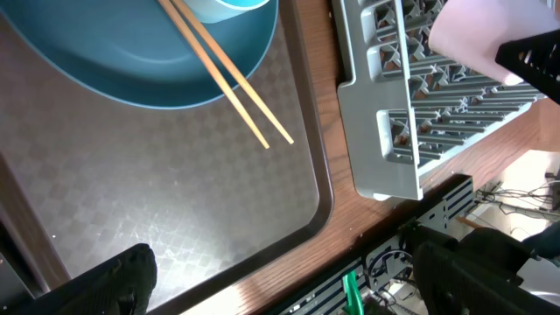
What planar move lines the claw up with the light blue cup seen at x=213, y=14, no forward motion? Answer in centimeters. Left: 5.6 cm, up: 7.6 cm
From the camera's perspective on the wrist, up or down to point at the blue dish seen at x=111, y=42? Up
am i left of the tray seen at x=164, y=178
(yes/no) No
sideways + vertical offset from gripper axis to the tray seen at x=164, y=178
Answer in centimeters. Left: 11.4 cm, down: 6.7 cm
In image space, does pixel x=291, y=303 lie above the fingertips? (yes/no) No
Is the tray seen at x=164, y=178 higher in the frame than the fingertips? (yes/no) Yes
